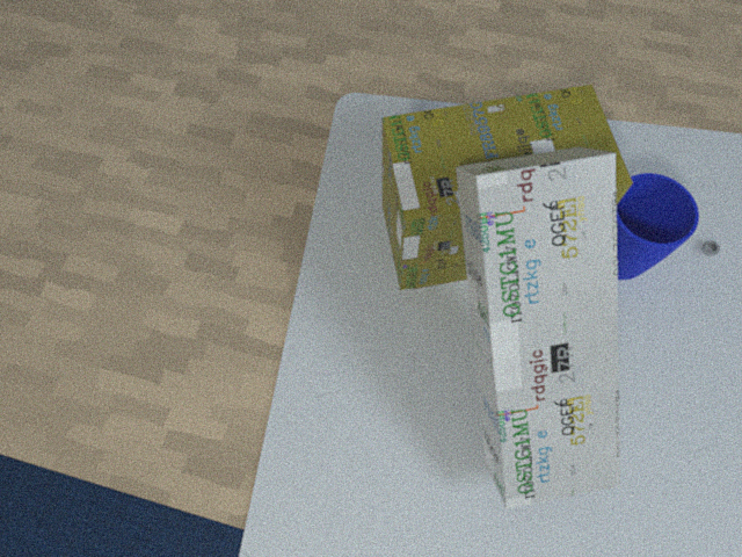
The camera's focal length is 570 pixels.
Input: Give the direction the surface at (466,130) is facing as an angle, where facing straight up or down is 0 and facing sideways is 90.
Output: 0°
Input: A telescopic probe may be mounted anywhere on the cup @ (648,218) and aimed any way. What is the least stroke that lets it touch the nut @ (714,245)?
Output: 0.035 m
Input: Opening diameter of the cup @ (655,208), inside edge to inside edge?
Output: 0.047 m
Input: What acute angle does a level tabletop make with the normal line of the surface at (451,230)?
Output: 0°
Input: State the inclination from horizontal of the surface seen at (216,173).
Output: 0°
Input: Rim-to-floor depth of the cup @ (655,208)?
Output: 0.054 m
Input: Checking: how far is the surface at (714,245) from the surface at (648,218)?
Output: 0.054 m
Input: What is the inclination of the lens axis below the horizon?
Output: 68°
